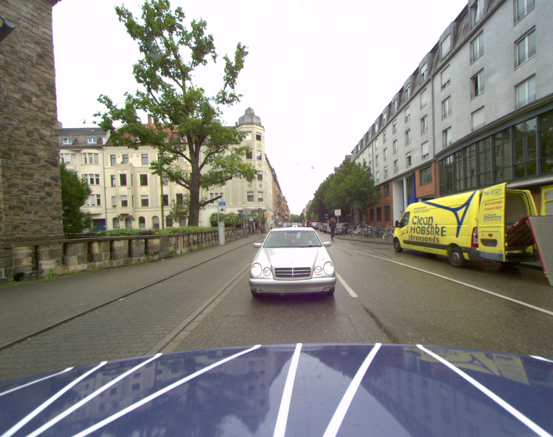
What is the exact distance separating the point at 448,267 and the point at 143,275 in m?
10.5

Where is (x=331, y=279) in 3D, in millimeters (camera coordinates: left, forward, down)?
(-1084, 4360, 1163)

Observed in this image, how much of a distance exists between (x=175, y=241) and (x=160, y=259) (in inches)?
51.8

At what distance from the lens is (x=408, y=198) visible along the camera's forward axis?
2947cm

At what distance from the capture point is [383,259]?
9758 mm

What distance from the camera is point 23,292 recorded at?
21.2 feet

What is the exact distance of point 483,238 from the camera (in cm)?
592

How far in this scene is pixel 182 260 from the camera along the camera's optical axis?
11.4 metres

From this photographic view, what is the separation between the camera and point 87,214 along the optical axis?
49.8 ft

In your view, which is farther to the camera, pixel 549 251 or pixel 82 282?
pixel 82 282

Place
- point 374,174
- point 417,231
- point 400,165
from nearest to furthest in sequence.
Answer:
point 417,231, point 400,165, point 374,174

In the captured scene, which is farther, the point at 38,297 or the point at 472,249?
the point at 472,249

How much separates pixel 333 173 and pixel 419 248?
52.2 m

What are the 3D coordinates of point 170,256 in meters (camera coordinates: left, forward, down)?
(4.74, 11.26, 1.77)

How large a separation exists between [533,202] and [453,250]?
2496mm

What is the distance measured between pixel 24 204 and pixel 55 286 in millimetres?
4640

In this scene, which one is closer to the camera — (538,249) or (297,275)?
(297,275)

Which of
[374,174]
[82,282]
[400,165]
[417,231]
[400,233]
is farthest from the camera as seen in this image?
[374,174]

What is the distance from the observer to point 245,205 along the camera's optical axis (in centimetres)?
4076

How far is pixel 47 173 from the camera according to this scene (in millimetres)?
10170

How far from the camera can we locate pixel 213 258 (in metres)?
11.9

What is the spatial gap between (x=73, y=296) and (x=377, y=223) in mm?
40036

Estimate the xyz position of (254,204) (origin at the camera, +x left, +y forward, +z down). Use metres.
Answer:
(3.33, 40.61, -2.32)
